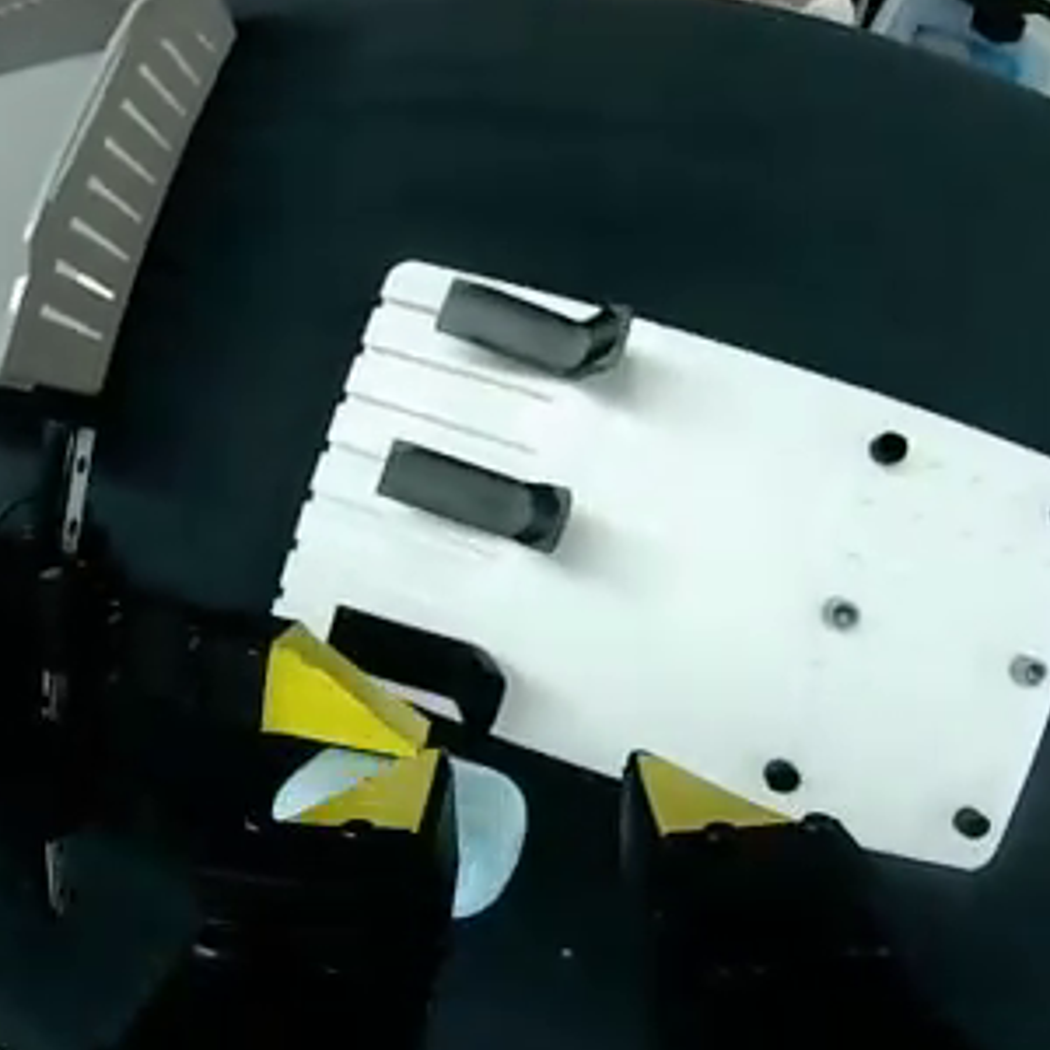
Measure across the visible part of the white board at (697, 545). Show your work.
True size ≈ 14.8 cm
Edges: (631, 752), (758, 359)
Apparent size = √((758 − 631)² + (752 − 359)²) = 413 px
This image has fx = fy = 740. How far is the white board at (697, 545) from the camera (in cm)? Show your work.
Depth = focal length × true size ÷ apparent size = 740 × 14.8 ÷ 413 = 26.5 cm
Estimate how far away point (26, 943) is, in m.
0.291
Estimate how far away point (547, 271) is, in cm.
28.2
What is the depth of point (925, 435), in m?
0.242
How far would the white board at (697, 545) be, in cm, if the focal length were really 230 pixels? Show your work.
Depth = focal length × true size ÷ apparent size = 230 × 14.8 ÷ 413 = 8.2 cm
